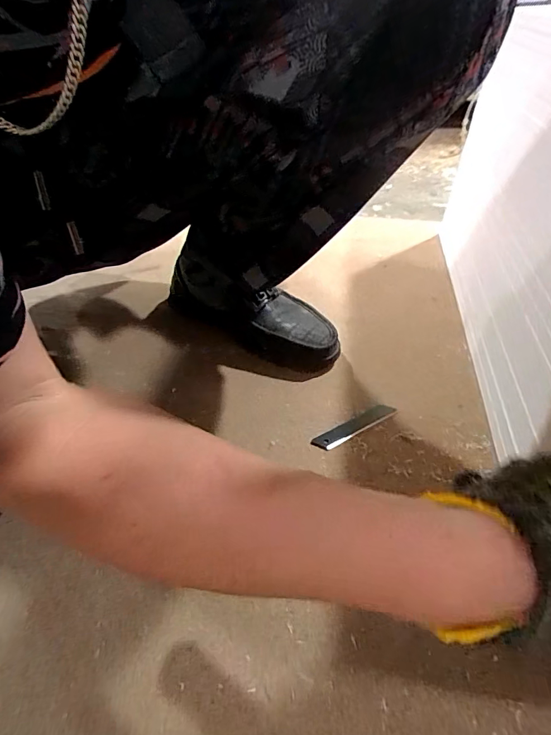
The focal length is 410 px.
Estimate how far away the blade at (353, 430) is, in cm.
43.2
